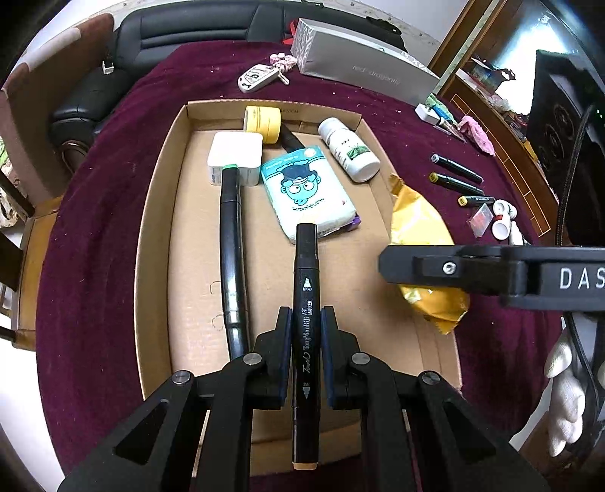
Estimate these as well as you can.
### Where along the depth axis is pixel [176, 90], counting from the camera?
22.2 cm

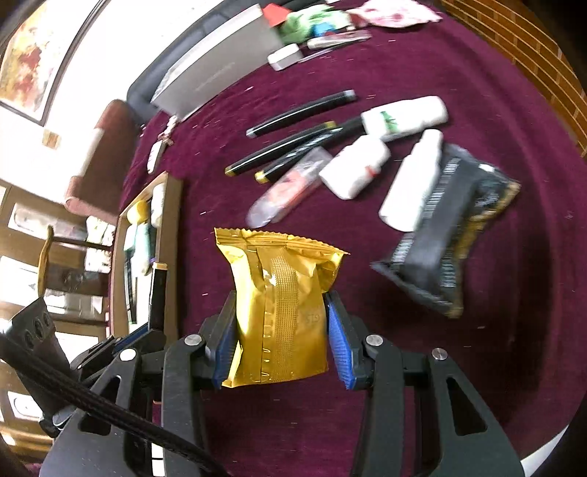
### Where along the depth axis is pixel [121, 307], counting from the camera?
35.9 cm

